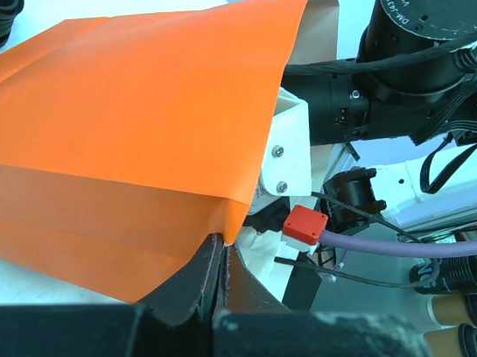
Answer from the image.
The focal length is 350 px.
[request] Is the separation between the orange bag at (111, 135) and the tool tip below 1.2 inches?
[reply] No.
